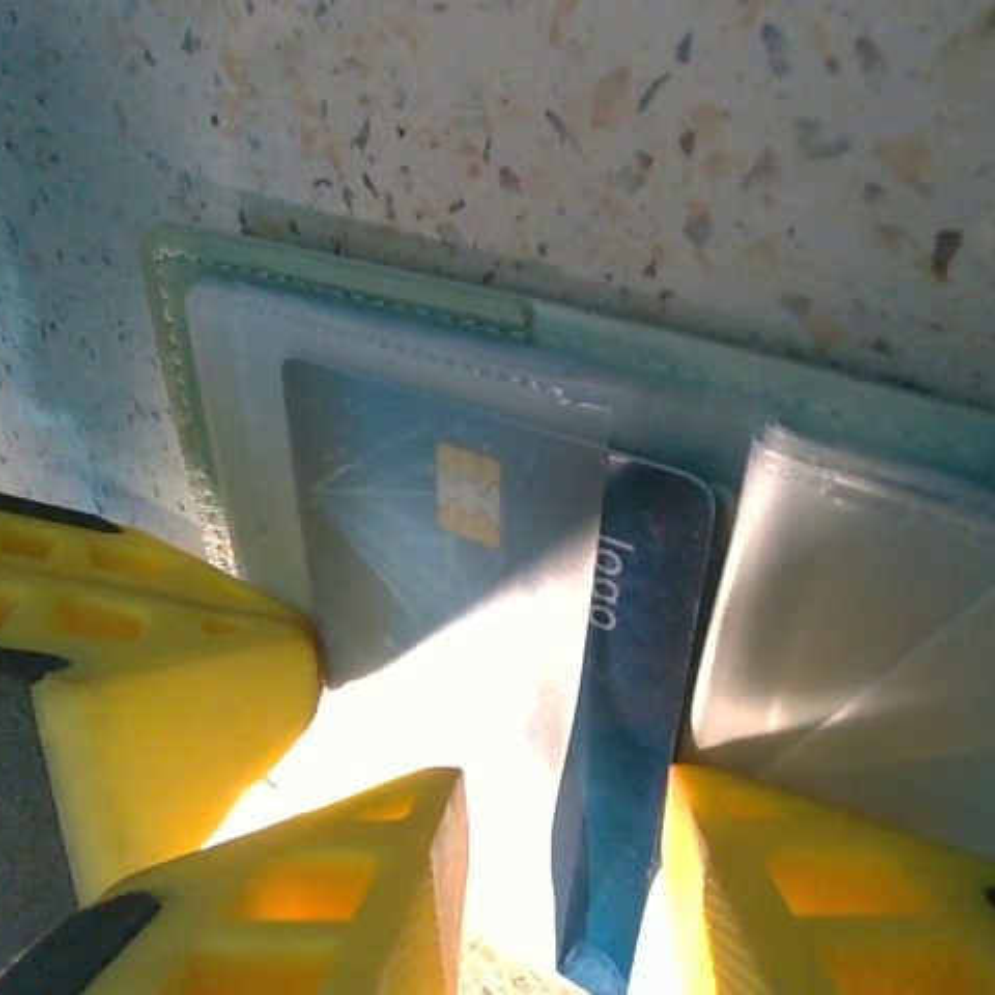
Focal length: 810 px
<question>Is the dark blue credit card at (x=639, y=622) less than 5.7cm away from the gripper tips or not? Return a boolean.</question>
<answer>True</answer>
